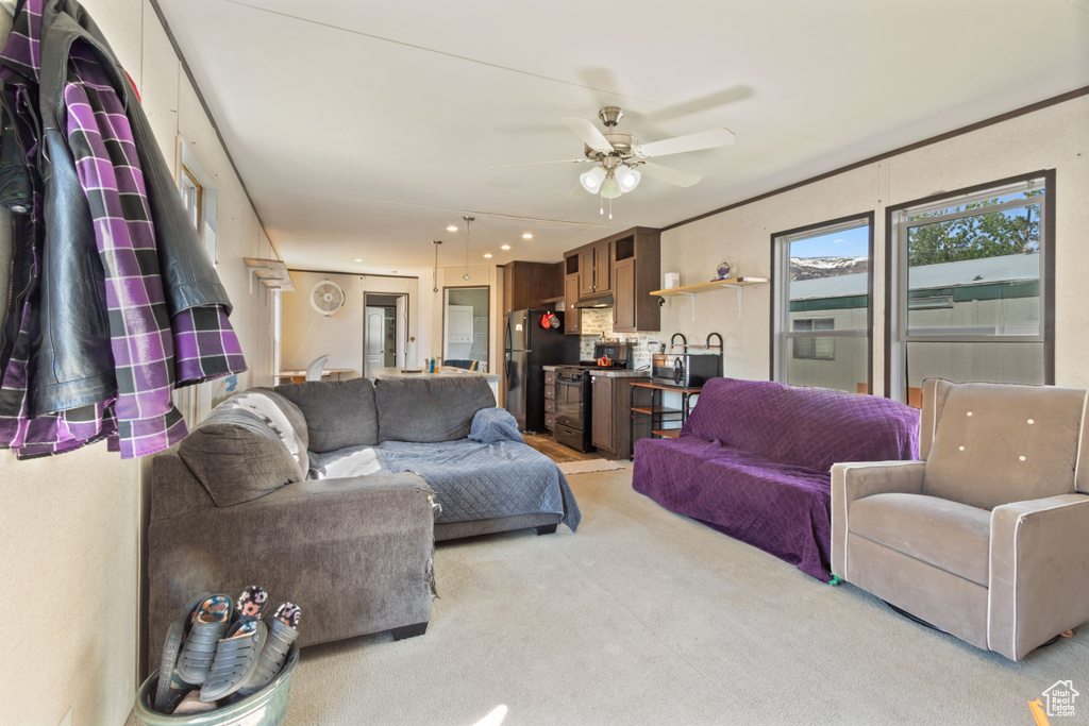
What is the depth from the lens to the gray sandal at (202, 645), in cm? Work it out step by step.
Opposite edges: (221, 594), (188, 683)
Real size across the view: about 23.1 cm
Size in the image = sqrt((221 - 188)^2 + (683 - 594)^2) = 95 px
Focal length: about 520 px
Depth = focal length * real size / size in the image = 520 * 23.1 / 95 = 126.4 cm
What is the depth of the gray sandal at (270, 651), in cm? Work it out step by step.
Opposite edges: (291, 602), (256, 691)
Real size across the view: about 25.5 cm
Size in the image = sqrt((291 - 256)^2 + (691 - 602)^2) = 96 px
Depth = focal length * real size / size in the image = 520 * 25.5 / 96 = 138.1 cm
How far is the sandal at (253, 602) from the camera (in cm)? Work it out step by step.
Opposite edges: (252, 585), (252, 619)
Real size across the view: about 9.2 cm
Size in the image = 619 - 585 = 34 px
Depth = focal length * real size / size in the image = 520 * 9.2 / 34 = 140.7 cm
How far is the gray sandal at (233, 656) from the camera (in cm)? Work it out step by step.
Opposite edges: (261, 620), (202, 700)
Real size across the view: about 23.9 cm
Size in the image = sqrt((261 - 202)^2 + (700 - 620)^2) = 99 px
Depth = focal length * real size / size in the image = 520 * 23.9 / 99 = 125.5 cm
